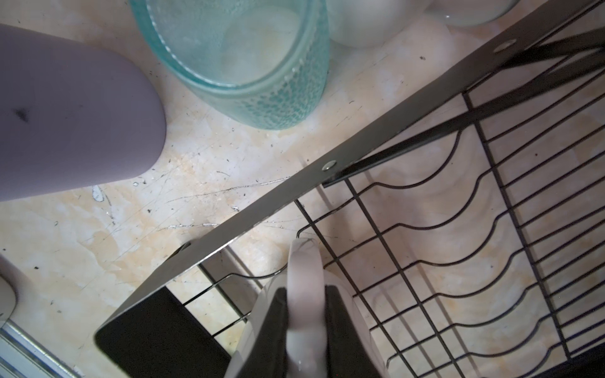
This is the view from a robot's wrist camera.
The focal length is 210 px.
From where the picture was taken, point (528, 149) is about 14.4 centimeters away.
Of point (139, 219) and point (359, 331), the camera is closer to point (359, 331).
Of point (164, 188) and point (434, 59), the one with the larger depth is point (164, 188).
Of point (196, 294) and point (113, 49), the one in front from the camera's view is point (113, 49).
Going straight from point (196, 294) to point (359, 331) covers 17.0 centimeters.
